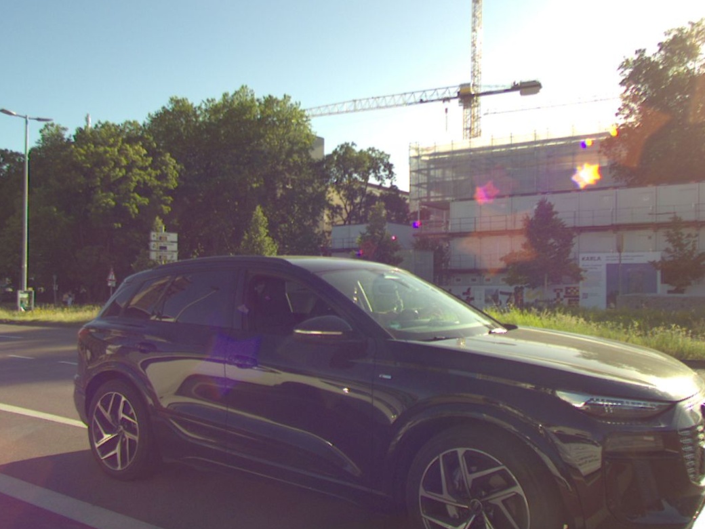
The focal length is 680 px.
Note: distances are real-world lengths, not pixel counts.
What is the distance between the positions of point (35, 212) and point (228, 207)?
2261 cm

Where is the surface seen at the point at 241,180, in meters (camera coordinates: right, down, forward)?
(-12.41, -9.04, 74.02)

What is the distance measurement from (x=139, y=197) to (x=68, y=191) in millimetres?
7889

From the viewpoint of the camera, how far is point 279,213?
79.1 m

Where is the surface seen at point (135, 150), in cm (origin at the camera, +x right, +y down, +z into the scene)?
(-2107, -1073, 6364)

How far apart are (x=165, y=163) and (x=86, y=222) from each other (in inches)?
377

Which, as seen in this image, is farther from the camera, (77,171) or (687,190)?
(77,171)

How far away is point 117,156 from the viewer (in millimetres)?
66160

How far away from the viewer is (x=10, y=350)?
1507 cm

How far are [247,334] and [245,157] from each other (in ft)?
250

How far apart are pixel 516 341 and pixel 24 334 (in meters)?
19.8

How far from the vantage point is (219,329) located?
14.8 feet

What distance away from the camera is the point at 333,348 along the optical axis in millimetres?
3848

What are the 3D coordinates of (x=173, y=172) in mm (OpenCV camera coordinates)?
(-17711, -8749, 65034)

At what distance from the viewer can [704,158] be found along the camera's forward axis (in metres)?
50.9

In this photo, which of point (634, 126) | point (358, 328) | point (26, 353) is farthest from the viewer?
point (634, 126)

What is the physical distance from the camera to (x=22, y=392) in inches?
360

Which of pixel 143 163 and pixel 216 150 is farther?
pixel 216 150

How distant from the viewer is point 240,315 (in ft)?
16.0

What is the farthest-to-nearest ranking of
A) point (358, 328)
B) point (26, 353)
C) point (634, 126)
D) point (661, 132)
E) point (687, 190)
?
point (634, 126)
point (661, 132)
point (687, 190)
point (26, 353)
point (358, 328)

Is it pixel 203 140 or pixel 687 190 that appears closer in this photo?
pixel 687 190

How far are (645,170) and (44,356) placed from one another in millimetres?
58668

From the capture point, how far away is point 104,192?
61.2m
